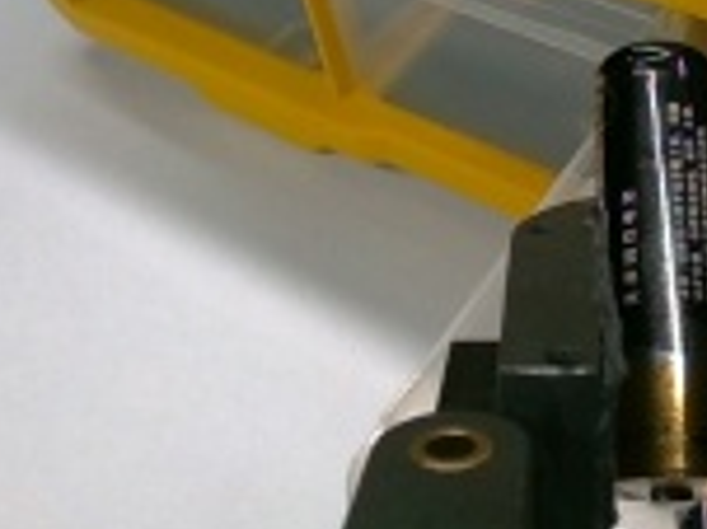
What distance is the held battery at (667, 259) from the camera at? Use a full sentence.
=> Relative to the camera, the held battery at (667, 259) sits at a depth of 101 millimeters.
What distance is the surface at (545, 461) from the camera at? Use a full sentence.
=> Relative to the camera, the surface at (545, 461) sits at a depth of 77 millimeters.
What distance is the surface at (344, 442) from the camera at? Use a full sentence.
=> Relative to the camera, the surface at (344, 442) sits at a depth of 290 millimeters.
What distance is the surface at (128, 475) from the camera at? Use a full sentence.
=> Relative to the camera, the surface at (128, 475) sits at a depth of 301 millimeters.
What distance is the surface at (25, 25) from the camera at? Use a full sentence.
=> Relative to the camera, the surface at (25, 25) sits at a depth of 438 millimeters.
